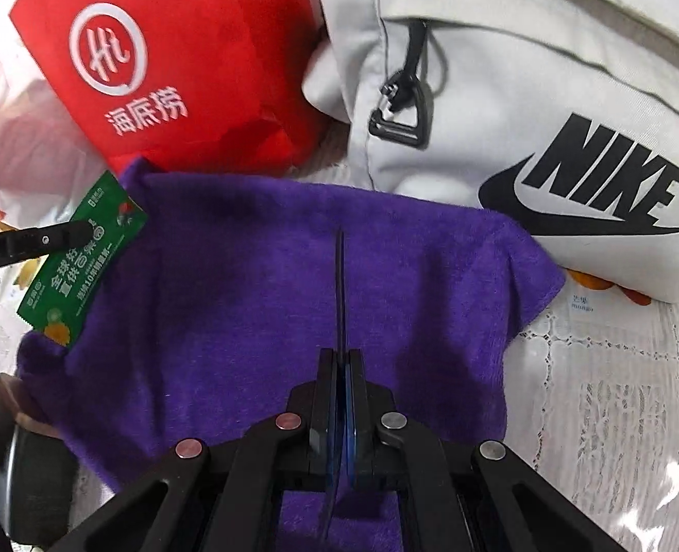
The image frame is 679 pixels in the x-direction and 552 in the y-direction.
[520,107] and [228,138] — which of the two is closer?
[520,107]

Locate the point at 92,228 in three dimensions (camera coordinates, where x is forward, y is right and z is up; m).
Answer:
(0.177, -0.178, 0.034)

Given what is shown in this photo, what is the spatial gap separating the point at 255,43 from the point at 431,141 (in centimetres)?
12.0

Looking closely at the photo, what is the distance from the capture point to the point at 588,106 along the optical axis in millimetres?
91

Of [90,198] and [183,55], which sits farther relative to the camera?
[90,198]

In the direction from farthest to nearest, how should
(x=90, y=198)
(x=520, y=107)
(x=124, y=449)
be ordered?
(x=90, y=198) → (x=124, y=449) → (x=520, y=107)

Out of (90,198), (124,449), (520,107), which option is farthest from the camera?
(90,198)

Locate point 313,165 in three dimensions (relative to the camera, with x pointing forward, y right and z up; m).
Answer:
(0.252, -0.021, 0.092)

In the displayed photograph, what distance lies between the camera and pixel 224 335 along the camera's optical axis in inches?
7.17

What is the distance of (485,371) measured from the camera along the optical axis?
0.398 ft

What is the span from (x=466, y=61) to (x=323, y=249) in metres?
0.14

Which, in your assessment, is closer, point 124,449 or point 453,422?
point 453,422

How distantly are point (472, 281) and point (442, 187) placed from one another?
0.05m

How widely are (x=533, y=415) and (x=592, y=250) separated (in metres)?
0.10

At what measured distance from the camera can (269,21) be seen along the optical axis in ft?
0.49

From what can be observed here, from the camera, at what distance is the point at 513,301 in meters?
0.14

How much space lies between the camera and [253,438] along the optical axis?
0.226 ft

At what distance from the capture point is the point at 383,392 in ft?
0.31

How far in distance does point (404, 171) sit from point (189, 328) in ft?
0.53

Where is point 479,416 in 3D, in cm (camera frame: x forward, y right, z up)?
(11.2, 5.8, -5.8)

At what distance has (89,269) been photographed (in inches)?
7.15

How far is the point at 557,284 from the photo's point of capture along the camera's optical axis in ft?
0.43

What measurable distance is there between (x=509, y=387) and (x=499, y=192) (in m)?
0.10
